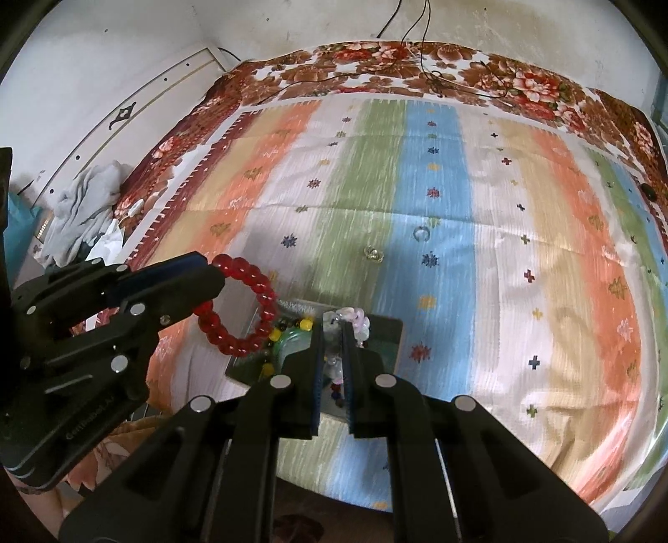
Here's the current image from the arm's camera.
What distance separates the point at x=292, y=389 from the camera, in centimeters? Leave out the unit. 7.4
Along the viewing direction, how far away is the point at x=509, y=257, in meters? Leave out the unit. 0.277
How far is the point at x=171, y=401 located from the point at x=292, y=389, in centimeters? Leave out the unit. 29.5
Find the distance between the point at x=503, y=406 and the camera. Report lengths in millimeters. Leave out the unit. 190
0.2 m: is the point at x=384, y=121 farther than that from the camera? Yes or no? Yes.
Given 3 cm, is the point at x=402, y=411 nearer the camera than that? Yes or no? No.
